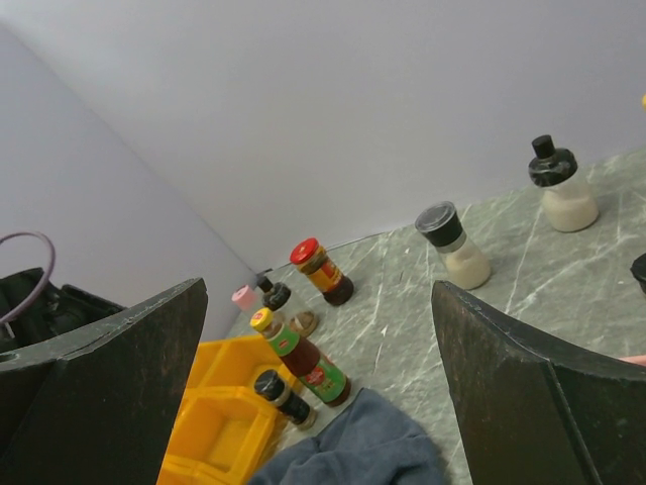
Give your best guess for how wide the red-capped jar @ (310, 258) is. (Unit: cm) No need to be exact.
around 5 cm
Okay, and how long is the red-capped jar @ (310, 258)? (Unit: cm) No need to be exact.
around 15 cm
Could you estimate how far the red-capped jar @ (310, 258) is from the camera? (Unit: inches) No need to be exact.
around 29 in
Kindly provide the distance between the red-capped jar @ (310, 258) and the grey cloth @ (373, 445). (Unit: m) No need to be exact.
around 0.34 m
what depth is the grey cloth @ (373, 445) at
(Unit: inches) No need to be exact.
around 20 in
